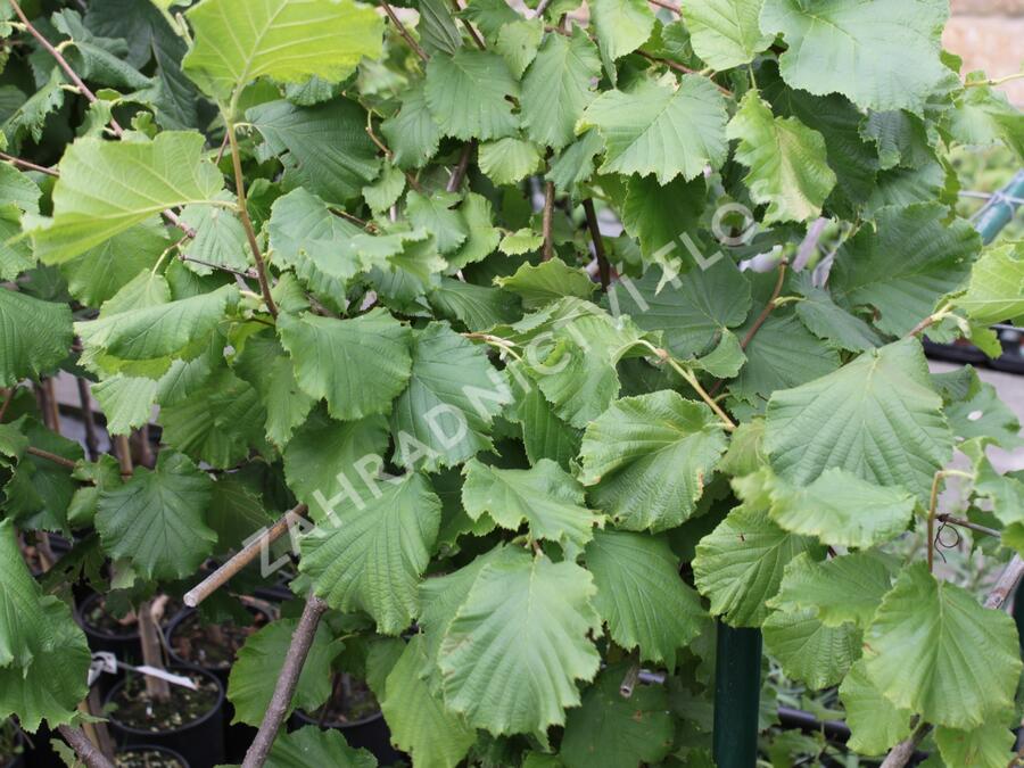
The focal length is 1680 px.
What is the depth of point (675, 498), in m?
1.19
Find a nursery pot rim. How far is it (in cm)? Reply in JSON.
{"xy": [180, 727], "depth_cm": 197.9}
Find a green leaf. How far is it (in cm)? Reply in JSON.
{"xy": [120, 190], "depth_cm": 111.9}
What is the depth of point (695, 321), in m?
1.31
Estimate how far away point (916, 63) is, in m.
1.19
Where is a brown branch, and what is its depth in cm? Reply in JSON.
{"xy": [249, 223], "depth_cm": 116.0}
